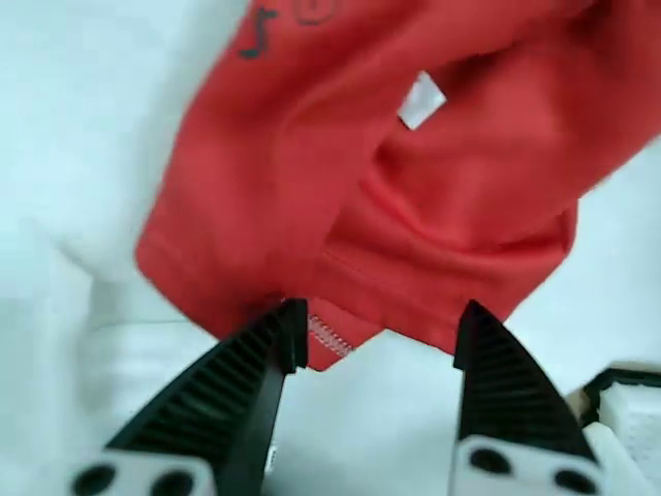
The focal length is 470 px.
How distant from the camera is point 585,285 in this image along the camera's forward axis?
0.208 m

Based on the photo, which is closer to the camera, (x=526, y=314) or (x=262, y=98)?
(x=262, y=98)

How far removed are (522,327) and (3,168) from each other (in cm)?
21.4

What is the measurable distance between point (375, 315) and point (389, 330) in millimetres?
22

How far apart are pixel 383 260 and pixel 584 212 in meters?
0.086

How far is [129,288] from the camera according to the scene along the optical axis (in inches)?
7.08

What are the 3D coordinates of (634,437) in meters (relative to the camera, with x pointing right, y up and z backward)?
(0.153, -0.095, -0.234)

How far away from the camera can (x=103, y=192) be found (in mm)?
160

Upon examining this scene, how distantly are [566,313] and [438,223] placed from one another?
0.293 ft

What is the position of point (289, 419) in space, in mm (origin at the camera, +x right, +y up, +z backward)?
(-20, -82, -225)

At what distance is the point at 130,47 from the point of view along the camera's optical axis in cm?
14.0

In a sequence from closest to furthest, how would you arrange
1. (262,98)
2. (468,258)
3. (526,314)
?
(262,98)
(468,258)
(526,314)

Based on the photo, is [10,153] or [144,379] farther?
[144,379]

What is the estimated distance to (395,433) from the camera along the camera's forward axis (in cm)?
24.1

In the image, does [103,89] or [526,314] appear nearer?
[103,89]

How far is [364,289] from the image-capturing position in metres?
0.183

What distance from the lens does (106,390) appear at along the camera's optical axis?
19.5 centimetres

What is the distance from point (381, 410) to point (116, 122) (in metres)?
0.173

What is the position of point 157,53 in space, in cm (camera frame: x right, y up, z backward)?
(-5.2, 5.9, -14.2)

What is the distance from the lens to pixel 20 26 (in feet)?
0.445

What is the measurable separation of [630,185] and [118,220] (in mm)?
197

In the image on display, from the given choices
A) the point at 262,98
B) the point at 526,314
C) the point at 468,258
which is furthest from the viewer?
the point at 526,314

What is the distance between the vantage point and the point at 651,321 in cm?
22.3
